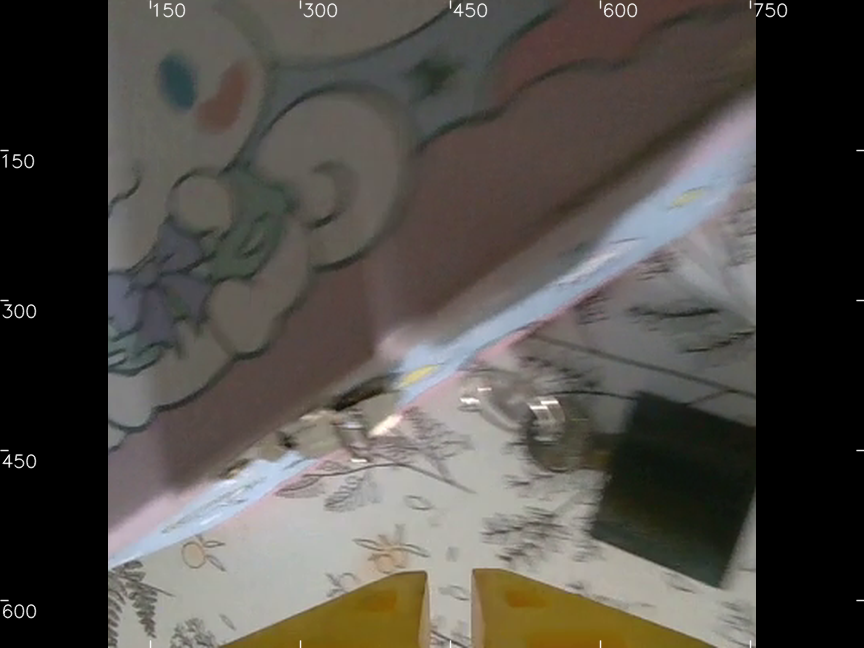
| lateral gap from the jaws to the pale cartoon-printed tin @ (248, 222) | left 0.025 m |
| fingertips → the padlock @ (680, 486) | 0.052 m |
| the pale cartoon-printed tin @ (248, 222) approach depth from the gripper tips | 0.009 m |
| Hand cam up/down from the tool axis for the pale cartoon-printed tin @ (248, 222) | up |
